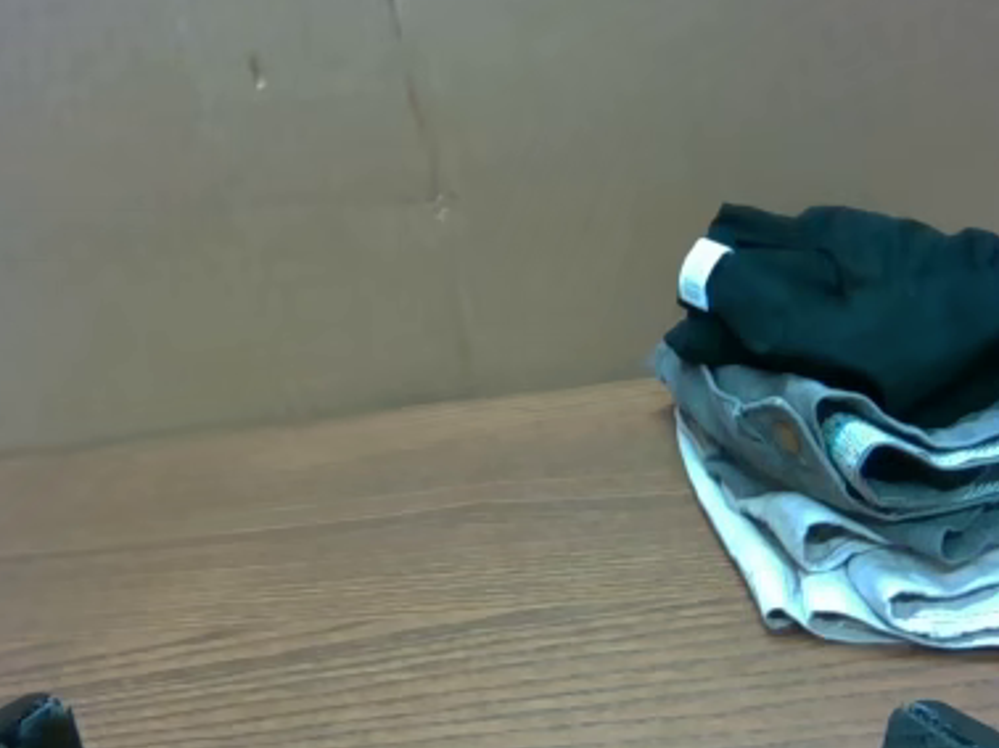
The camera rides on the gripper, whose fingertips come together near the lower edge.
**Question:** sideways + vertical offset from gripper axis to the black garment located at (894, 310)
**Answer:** right 17.8 cm and down 3.6 cm

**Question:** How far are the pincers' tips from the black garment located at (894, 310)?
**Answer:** about 34.1 cm

